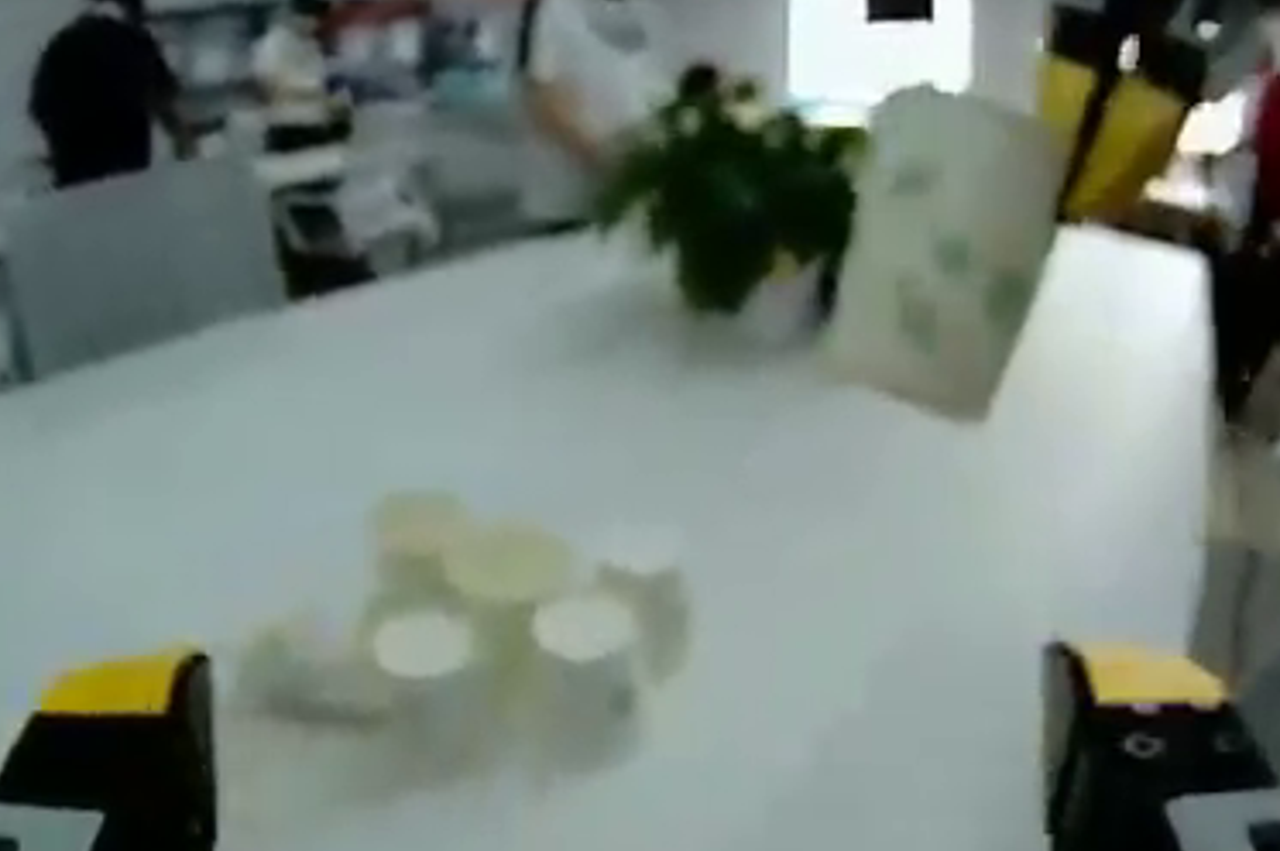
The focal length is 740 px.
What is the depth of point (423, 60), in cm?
482.8
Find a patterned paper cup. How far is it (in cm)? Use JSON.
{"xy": [938, 245], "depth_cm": 17.5}
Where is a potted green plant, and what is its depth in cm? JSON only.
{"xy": [736, 193], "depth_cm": 76.2}
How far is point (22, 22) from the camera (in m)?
3.11
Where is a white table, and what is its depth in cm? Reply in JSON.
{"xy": [815, 808], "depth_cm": 31.3}
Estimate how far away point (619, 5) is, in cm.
156.7
